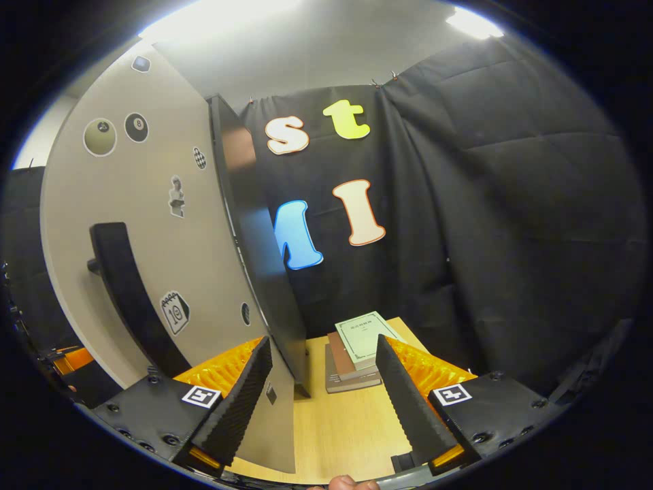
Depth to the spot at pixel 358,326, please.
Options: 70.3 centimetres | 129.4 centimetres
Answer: 70.3 centimetres
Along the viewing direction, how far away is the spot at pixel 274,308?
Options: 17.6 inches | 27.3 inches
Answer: 17.6 inches
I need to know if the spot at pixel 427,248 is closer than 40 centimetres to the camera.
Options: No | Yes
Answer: No
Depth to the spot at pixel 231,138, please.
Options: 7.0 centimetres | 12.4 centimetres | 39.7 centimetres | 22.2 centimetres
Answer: 39.7 centimetres
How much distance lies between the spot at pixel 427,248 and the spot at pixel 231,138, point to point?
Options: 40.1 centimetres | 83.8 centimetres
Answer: 83.8 centimetres
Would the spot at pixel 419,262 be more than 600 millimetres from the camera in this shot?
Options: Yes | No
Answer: Yes
